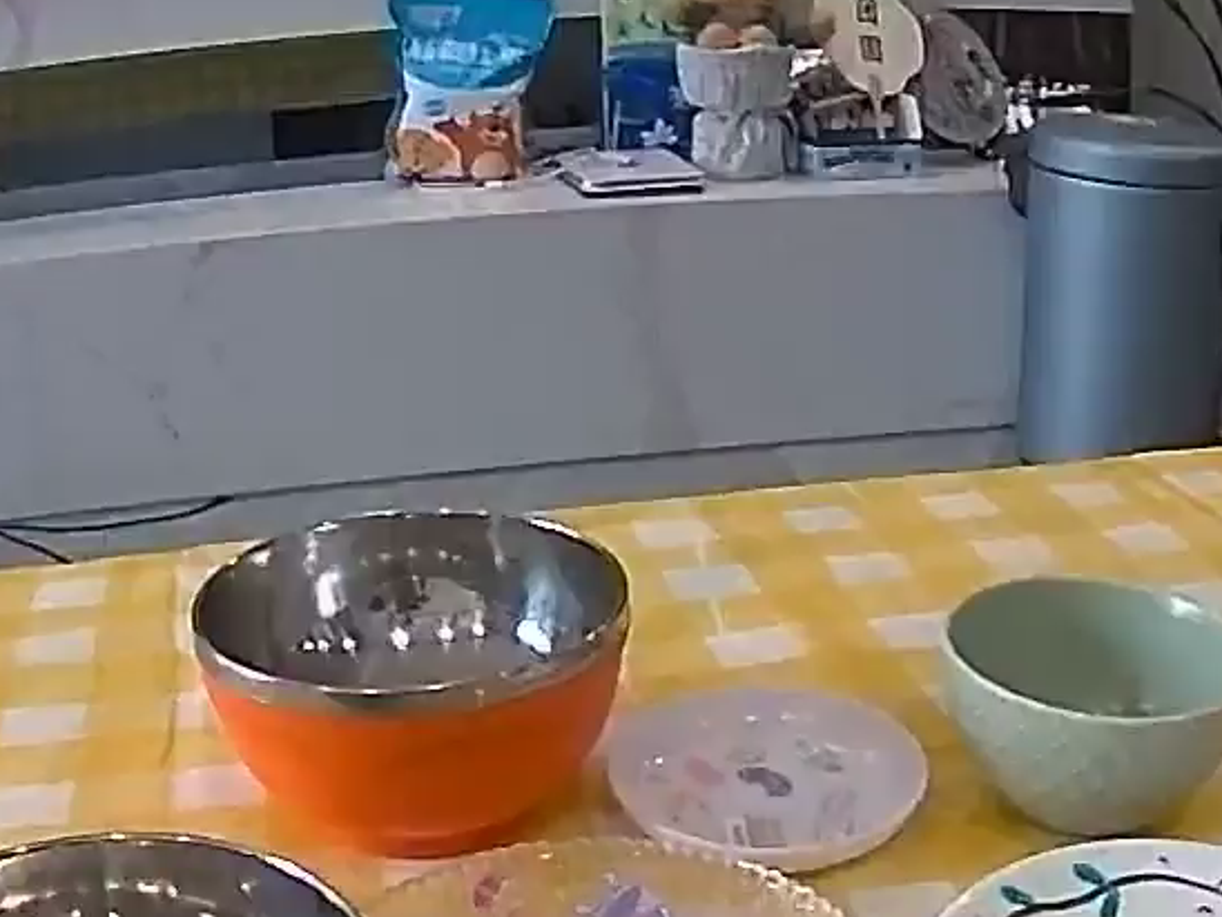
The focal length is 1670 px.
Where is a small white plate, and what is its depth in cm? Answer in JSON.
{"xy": [770, 779], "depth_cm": 49.0}
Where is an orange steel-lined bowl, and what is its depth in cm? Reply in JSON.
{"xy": [348, 639], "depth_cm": 49.8}
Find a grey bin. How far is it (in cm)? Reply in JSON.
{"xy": [1118, 195], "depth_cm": 156.0}
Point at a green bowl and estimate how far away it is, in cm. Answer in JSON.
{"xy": [1118, 728], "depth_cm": 40.7}
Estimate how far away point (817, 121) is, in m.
1.84
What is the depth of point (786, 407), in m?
1.84
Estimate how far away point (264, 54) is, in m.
1.88
